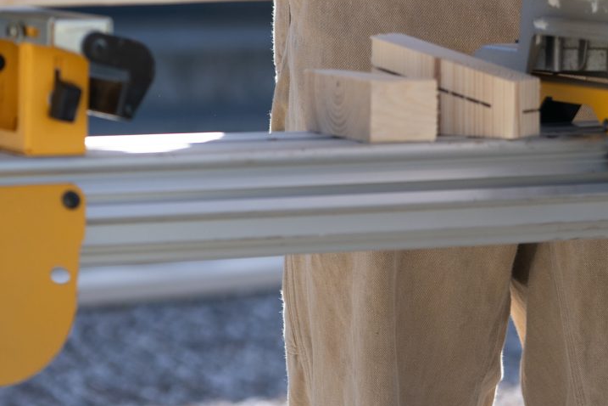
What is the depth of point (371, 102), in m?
3.64
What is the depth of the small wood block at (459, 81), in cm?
365.9
